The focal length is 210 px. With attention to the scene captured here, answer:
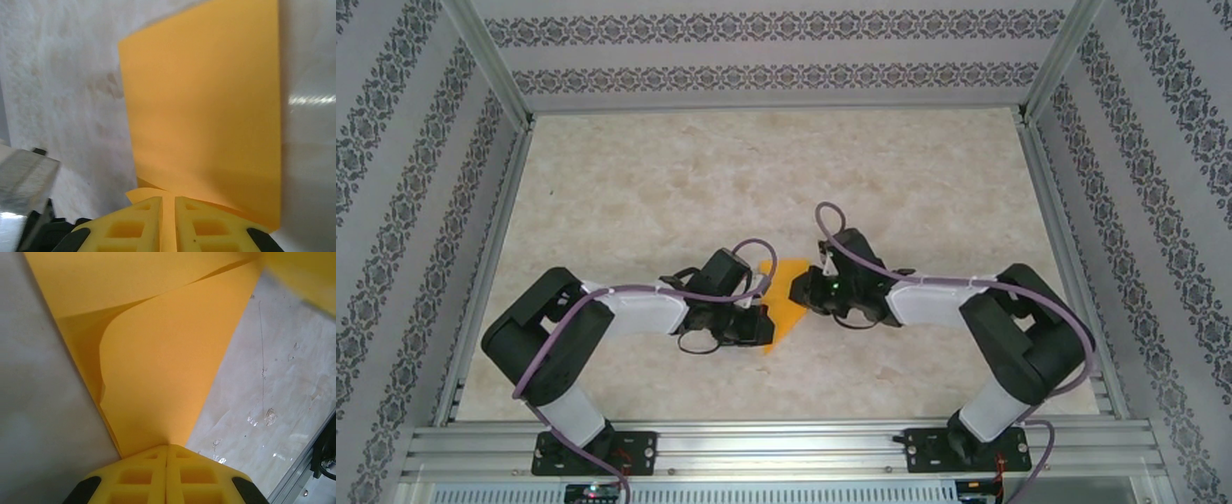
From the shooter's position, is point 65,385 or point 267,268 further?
point 267,268

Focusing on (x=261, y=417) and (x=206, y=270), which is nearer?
(x=206, y=270)

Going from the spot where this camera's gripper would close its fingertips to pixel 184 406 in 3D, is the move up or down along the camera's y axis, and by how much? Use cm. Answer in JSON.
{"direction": "up", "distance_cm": 2.2}

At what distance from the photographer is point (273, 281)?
114 millimetres

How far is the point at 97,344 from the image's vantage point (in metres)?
0.063

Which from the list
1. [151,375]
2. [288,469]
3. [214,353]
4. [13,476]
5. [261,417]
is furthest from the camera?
[288,469]

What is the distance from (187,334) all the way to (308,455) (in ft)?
0.915

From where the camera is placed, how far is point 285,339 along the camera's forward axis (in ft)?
0.462

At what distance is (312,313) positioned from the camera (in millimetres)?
159

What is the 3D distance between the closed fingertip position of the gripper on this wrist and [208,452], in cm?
3.4

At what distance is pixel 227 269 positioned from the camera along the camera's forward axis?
0.089 metres

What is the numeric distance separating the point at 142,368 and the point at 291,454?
0.217 metres

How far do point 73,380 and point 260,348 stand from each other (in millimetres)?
106

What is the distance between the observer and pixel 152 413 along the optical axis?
8.2 centimetres

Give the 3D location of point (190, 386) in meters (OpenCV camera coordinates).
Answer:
(0.012, 0.003, 0.093)

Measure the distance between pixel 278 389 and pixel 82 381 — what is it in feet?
0.473

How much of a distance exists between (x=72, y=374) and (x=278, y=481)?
0.787 feet

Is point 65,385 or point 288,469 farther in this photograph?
point 288,469

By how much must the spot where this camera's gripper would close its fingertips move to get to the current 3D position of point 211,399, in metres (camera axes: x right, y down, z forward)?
(0.023, -0.024, 0.012)

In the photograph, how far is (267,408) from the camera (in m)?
0.150

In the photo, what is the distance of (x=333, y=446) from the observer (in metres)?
0.284

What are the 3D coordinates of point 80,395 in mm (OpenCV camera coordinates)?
(-26, 5, 64)

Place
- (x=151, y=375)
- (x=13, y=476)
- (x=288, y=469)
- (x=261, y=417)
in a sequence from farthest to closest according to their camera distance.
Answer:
(x=288, y=469)
(x=261, y=417)
(x=151, y=375)
(x=13, y=476)

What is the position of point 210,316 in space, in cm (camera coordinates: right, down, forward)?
(2.0, -2.8, 9.0)

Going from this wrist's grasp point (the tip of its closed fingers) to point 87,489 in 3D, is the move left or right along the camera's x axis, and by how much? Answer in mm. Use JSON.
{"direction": "left", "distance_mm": 22}

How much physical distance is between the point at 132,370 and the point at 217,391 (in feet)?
0.171

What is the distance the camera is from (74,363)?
6.0 centimetres
